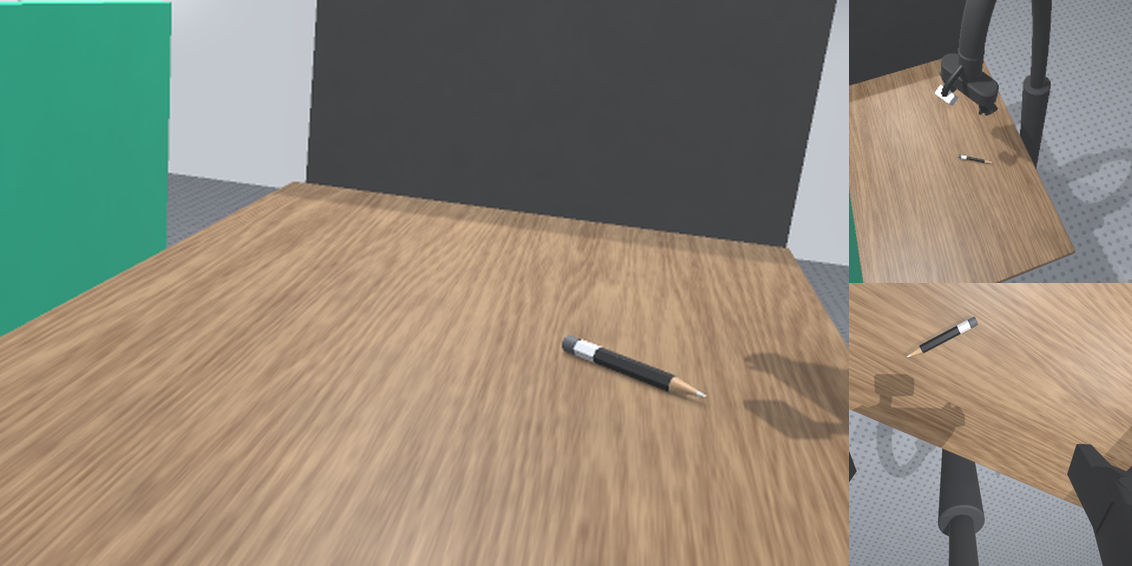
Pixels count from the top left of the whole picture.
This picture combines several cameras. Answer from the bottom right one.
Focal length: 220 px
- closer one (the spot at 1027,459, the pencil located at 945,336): pencil located at 945,336
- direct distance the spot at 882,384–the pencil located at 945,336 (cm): 11.1
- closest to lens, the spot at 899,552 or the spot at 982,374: spot at 982,374
